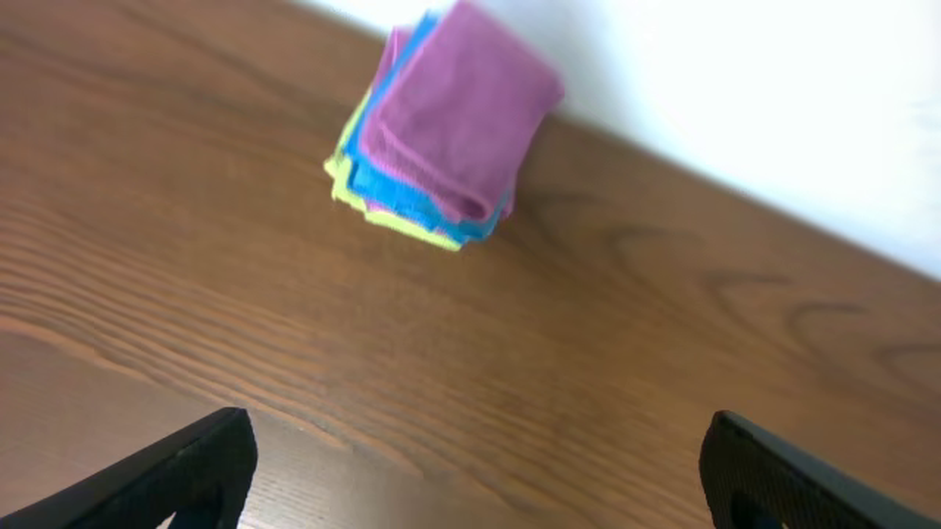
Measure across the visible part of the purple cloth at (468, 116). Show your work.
Actual size ≈ 9.8 cm
Edges: (403, 69), (522, 156)
Apparent size = sqrt((522 - 403)^2 + (156 - 69)^2) = 147 px
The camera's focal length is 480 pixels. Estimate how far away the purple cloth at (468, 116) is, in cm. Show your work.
Distance from the camera = focal length * actual size / apparent size = 480 * 9.8 / 147 = 32.0 cm
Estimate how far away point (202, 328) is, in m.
0.373
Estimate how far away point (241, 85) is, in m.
0.422
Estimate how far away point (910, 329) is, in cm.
50.3
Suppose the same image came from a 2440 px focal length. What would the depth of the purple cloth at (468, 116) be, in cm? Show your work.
Distance from the camera = focal length * actual size / apparent size = 2440 * 9.8 / 147 = 162.7 cm
